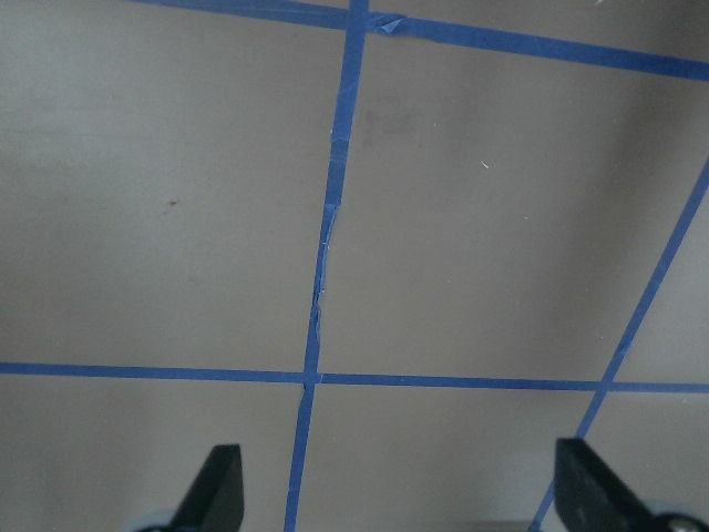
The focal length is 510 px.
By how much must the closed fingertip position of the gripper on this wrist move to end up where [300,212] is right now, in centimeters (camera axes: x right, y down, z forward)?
(-4.5, -9.1, 14.7)

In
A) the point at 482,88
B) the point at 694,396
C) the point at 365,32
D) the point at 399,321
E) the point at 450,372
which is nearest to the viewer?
the point at 365,32

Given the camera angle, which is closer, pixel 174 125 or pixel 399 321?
pixel 174 125

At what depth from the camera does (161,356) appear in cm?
34.9

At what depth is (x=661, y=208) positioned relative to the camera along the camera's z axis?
1.095 feet

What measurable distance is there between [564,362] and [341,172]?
23.1cm

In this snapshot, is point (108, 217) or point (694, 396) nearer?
point (108, 217)

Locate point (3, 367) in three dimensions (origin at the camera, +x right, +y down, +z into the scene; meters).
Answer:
(-0.234, 0.066, 0.339)

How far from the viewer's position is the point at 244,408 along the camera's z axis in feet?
1.245

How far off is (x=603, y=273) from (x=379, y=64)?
8.28 inches

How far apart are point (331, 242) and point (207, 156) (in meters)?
0.088

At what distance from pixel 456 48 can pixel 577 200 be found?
12.5cm

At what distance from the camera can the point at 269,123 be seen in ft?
0.919

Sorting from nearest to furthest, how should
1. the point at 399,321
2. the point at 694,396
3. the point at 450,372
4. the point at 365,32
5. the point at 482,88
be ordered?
the point at 365,32, the point at 482,88, the point at 399,321, the point at 450,372, the point at 694,396

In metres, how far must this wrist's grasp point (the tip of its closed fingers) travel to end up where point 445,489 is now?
0.329

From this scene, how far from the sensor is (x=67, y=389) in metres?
0.354

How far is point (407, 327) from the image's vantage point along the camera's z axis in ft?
1.178

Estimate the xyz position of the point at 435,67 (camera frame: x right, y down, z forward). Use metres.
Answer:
(0.043, -0.108, 0.275)

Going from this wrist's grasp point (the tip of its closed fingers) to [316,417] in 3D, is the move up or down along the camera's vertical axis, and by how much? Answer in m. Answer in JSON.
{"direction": "down", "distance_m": 0.056}

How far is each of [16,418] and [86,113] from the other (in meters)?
0.232

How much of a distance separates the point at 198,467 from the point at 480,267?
267 millimetres

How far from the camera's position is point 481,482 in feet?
1.486

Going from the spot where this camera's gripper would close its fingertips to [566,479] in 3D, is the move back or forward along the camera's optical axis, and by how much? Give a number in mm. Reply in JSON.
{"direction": "back", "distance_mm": 26}

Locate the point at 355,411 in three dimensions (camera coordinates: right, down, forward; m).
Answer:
(-0.001, 0.110, 0.394)

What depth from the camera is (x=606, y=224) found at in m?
0.335

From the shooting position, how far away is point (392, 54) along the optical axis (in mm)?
269

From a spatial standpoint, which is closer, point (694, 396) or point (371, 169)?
point (371, 169)
